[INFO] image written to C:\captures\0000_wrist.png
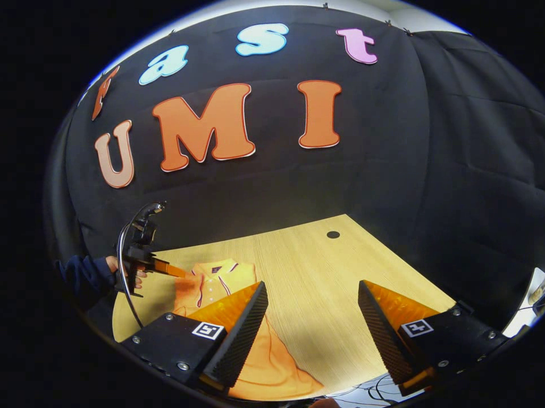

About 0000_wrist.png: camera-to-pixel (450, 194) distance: 49.5 centimeters
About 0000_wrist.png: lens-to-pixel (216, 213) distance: 73.3 centimeters
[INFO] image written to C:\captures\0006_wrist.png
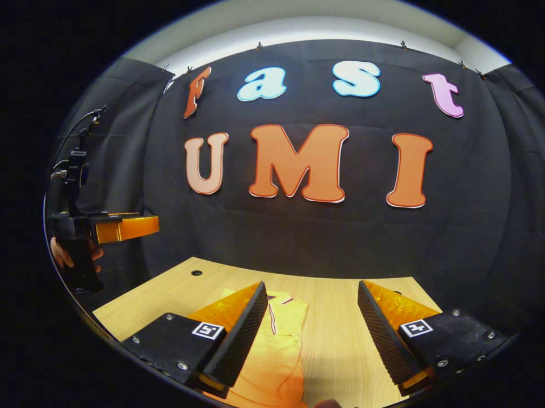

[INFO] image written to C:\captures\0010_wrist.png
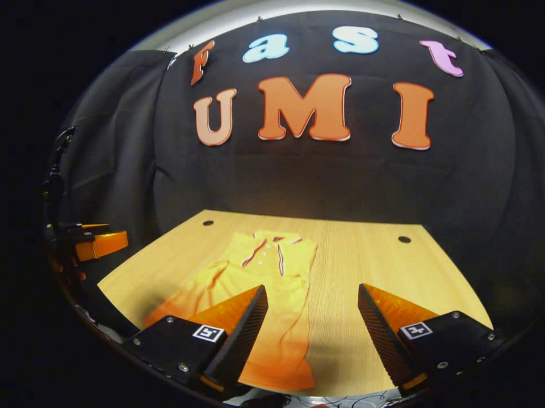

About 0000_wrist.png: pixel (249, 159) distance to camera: 64.6 centimeters
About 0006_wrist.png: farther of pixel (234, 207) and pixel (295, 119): pixel (234, 207)
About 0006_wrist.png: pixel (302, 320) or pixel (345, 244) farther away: pixel (345, 244)
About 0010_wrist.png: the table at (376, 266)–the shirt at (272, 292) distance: 28.5 centimeters
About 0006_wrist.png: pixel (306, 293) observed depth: 58.8 centimeters
